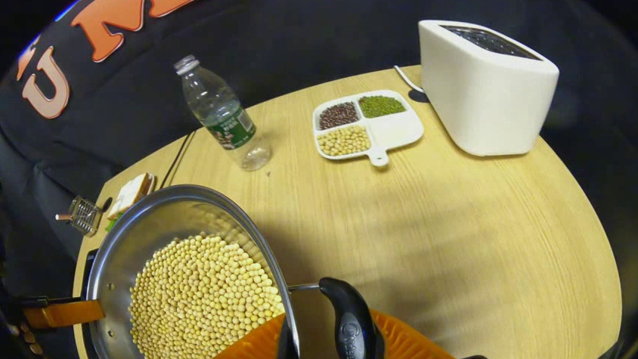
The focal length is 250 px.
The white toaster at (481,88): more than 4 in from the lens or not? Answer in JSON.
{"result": true}
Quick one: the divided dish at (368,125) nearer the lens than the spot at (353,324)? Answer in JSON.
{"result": false}
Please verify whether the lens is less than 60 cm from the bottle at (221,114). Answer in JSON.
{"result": true}
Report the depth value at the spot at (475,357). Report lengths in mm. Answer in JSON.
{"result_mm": 52}
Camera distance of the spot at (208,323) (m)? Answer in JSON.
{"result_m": 0.155}
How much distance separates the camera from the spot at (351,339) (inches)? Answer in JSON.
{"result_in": 3.4}
